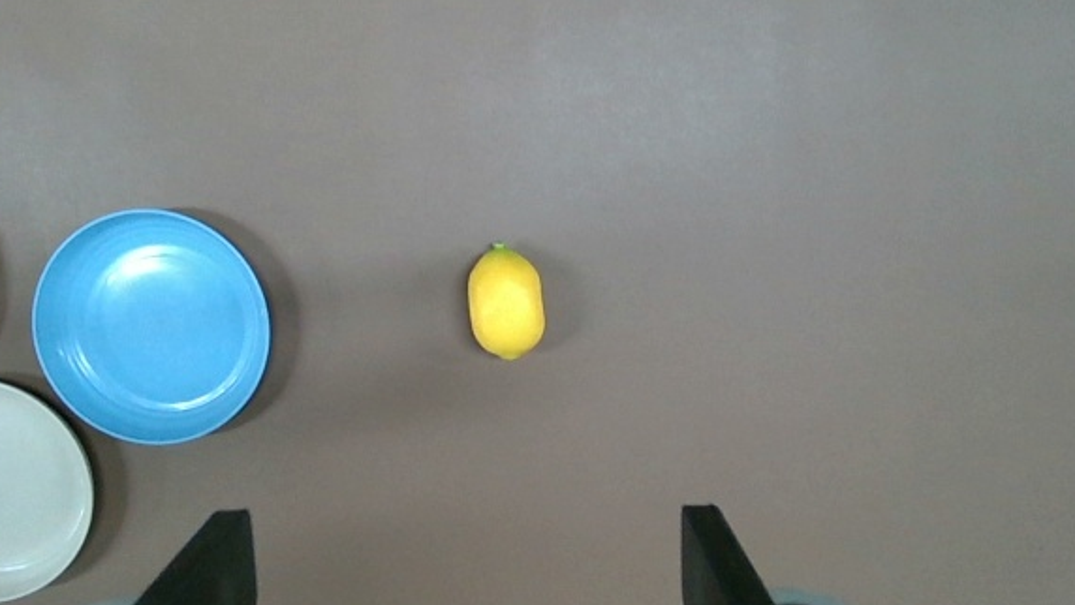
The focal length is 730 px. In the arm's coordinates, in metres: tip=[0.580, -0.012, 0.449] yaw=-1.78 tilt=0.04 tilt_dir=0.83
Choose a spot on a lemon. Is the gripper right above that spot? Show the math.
Lemon: pixel (508, 303)
Spot straight below the gripper: (517, 280)
Offset right in the picture ≈ -0.008 m
Offset up in the picture ≈ -0.017 m
Picture right, in the arm's axes = (cos(yaw), sin(yaw)) = (cos(-1.78), sin(-1.78)) = (-0.208, -0.978)
Picture up, in the arm's axes = (-sin(yaw), cos(yaw)) = (0.978, -0.208)
Move = offset right · picture right + offset up · picture up = -0.008 · (-0.208, -0.978) + (-0.017) · (0.978, -0.208) = (-0.015, 0.011) m
Goal = tip + move = (0.580, -0.012) + (-0.015, 0.011) = (0.565, -0.001) m
Length of the move = √((-0.015)² + 0.011²) = 0.019 m
Lined up (within 0.02 m)? 0.019 < 0.02, so yes
